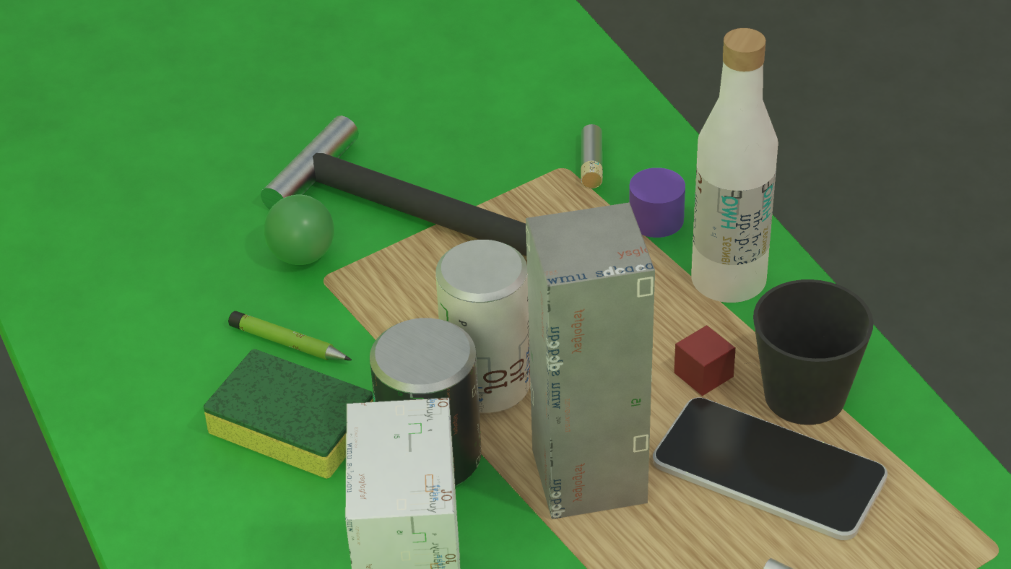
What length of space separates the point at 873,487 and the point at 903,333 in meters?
1.116

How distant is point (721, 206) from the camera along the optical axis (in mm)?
1481

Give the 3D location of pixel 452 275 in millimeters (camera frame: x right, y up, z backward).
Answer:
(-38, 6, -1396)

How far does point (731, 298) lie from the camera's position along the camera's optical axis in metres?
1.542

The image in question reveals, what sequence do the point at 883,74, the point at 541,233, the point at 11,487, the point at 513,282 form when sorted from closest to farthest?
1. the point at 541,233
2. the point at 513,282
3. the point at 11,487
4. the point at 883,74

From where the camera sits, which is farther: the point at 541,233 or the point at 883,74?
the point at 883,74

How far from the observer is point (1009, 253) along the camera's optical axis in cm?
258.0

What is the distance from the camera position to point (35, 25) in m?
1.853

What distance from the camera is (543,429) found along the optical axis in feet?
4.446

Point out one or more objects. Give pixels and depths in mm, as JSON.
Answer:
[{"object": "cylinder", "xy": [658, 201], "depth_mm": 1581}, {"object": "phone", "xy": [771, 468], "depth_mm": 1404}]

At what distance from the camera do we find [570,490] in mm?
1368

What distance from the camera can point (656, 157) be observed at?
168.2cm

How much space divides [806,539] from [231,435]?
0.424 m

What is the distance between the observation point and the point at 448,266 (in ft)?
4.604

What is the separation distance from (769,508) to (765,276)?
23.8cm

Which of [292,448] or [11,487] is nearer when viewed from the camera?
[292,448]

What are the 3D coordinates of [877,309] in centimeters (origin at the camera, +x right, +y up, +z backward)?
(47.7, -3.2, -250.8)

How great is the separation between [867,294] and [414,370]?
1.299m
